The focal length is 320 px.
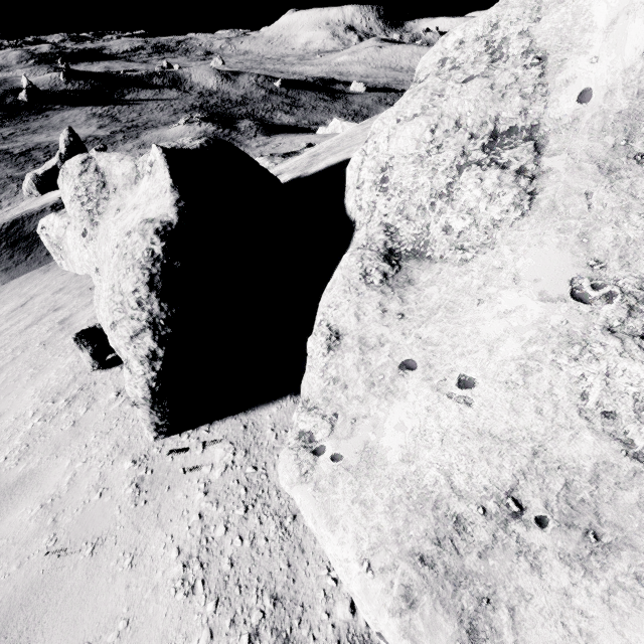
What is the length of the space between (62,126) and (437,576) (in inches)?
3311

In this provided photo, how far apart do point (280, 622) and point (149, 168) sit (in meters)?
3.26

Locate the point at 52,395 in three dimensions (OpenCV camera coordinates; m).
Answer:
(-3.64, 1.00, 4.36)

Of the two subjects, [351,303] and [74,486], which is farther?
[74,486]

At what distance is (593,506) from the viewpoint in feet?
4.06

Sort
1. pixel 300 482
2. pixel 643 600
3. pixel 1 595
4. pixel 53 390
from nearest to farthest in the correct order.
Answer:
pixel 643 600 < pixel 300 482 < pixel 1 595 < pixel 53 390

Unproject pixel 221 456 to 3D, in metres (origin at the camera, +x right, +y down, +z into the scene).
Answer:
(-0.77, 1.03, 2.47)

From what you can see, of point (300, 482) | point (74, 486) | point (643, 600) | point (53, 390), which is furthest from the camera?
point (53, 390)

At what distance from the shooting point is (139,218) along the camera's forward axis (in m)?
2.49

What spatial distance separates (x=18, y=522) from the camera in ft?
8.57

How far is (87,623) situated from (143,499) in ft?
2.25

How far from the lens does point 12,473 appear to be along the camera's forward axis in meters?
3.21

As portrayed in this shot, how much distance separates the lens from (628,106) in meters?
1.70

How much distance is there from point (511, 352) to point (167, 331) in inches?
81.9

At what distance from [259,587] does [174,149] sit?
126 inches

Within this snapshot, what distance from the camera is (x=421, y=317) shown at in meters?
1.93

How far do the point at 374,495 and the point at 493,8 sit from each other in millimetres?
3082

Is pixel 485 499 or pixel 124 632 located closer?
pixel 485 499

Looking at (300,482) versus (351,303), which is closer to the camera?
(300,482)

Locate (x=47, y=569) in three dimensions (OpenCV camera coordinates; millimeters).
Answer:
(-1849, 1666, 2172)

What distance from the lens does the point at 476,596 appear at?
1.17 meters

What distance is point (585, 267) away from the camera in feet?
5.21

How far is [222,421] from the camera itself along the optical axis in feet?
9.13
